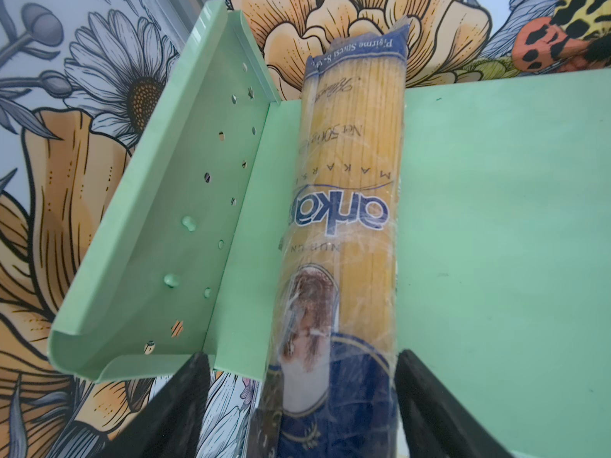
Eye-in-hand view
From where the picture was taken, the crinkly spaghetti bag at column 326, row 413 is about 10 cm away.
